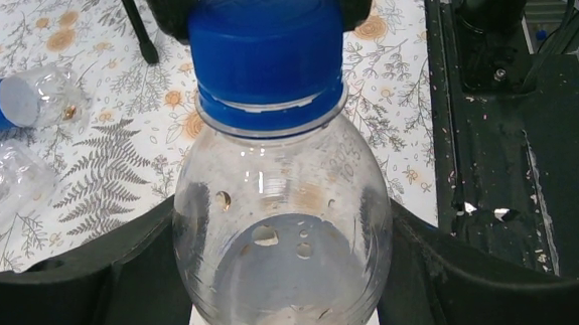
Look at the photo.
If someone wrongly assumed the bottle @ (40,97) and the blue cap @ (264,37) were equally far from the camera, would they overestimate or underestimate how big the blue cap @ (264,37) is compared with the bottle @ (40,97)?
=> overestimate
If a wiper moved leftward across the whole photo, which would it pass later, the blue cap @ (264,37) or the bottle @ (40,97)?
=> the bottle
If a tool must reach the bottle @ (40,97) from the side not facing the blue cap @ (264,37), is that left or right, from the camera's view?
=> left
